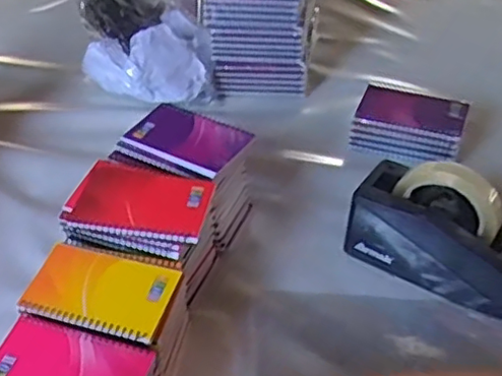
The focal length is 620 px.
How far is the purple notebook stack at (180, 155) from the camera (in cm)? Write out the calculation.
Endpoints: (125, 132), (240, 228)
Actual size ~ 17.5 cm
Size in pixels = sqrt((240 - 125)**2 + (228 - 132)**2) = 150 px
Depth = focal length * actual size / size in pixels = 620 * 17.5 / 150 = 72.3 cm
